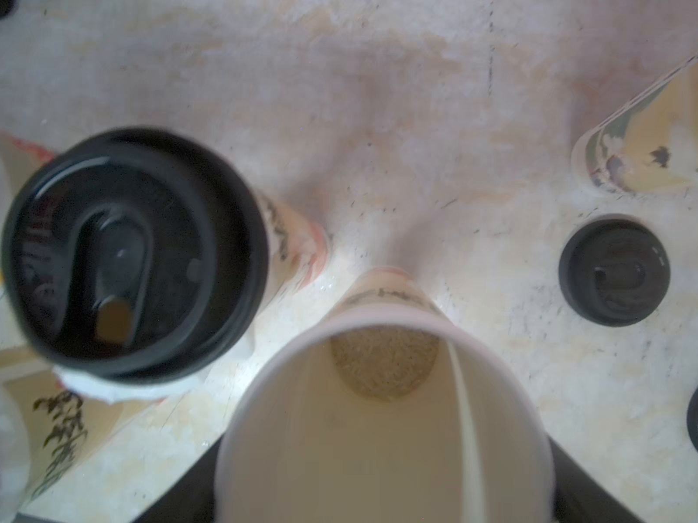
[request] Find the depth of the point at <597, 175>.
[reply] 216 mm
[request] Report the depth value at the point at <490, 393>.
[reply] 88 mm
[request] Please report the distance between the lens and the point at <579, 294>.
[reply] 237 mm
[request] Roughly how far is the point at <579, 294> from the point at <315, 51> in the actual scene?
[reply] 321 mm
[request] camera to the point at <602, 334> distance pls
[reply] 249 mm
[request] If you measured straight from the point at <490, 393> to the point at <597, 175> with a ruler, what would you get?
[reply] 228 mm
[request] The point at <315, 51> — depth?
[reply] 284 mm
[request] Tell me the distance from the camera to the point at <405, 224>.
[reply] 275 mm
